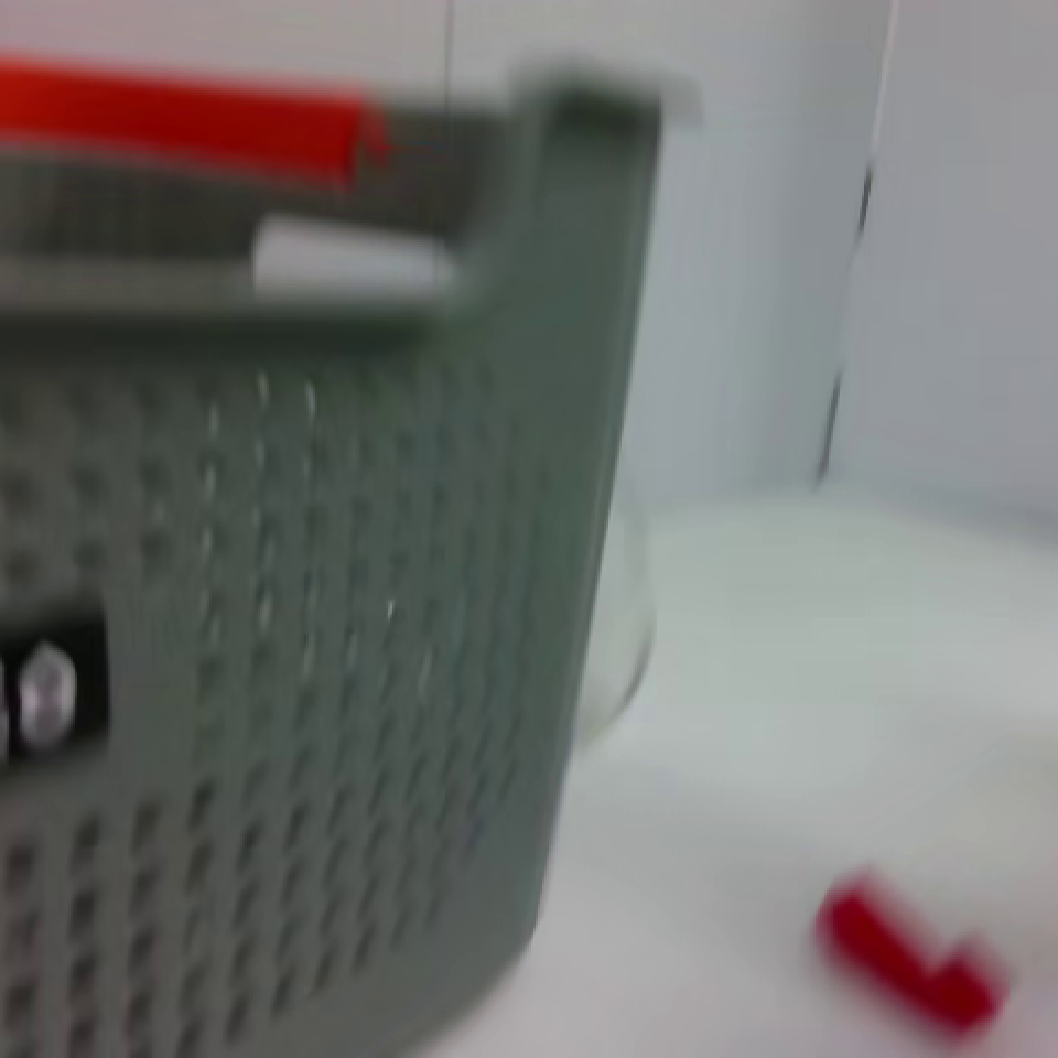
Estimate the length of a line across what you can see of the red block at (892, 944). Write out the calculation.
Physical span ≈ 4.9 cm
Opposite edges: (825, 904), (998, 1009)
Span in pixels = sqrt((998 - 825)^2 + (1009 - 904)^2) = 202 px
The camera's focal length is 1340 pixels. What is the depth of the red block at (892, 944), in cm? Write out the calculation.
Distance from the camera = focal length * physical span / span in pixels = 1340 * 4.9 / 202 = 32.5 cm
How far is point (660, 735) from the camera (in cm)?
47.4
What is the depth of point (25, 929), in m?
0.199
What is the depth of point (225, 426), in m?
0.204
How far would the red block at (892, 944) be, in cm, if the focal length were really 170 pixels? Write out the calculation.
Distance from the camera = focal length * physical span / span in pixels = 170 * 4.9 / 202 = 4.1 cm
